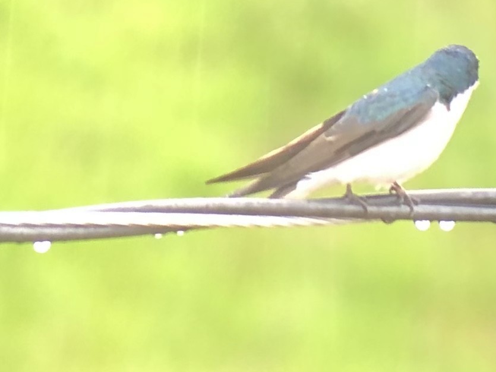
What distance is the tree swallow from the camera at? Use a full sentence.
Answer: The distance between the lens and the tree swallow is 51.1 cm.
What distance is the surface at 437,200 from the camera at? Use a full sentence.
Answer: The distance between the lens and the surface at 437,200 is 45.8 cm.
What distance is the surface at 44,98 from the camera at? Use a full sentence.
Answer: The distance between the lens and the surface at 44,98 is 70.9 cm.
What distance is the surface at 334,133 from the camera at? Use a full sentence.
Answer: The distance between the lens and the surface at 334,133 is 50.6 cm.
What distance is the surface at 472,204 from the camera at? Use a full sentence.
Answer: The distance between the lens and the surface at 472,204 is 45.3 cm.
